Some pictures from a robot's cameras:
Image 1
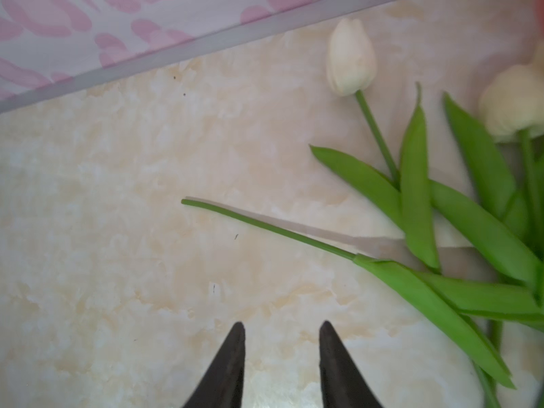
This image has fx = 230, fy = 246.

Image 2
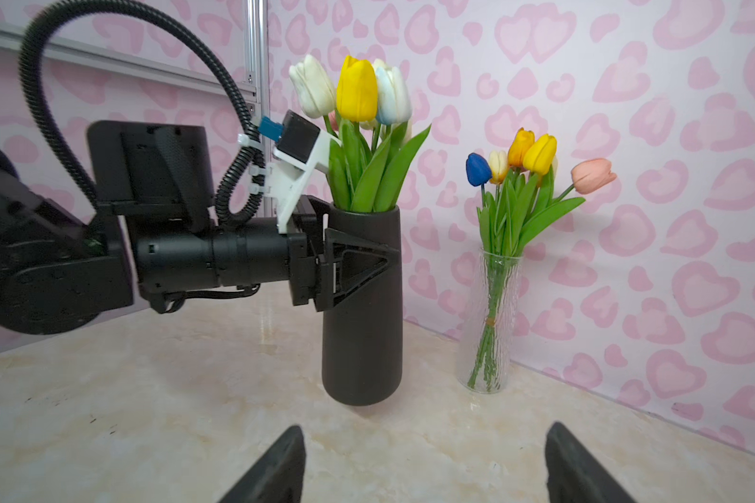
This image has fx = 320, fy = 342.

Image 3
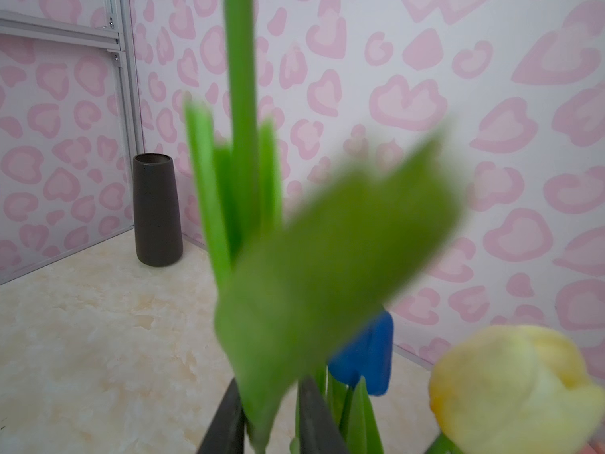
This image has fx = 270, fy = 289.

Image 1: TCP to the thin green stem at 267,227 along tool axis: 10.0 cm
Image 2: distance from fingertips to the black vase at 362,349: 25.9 cm
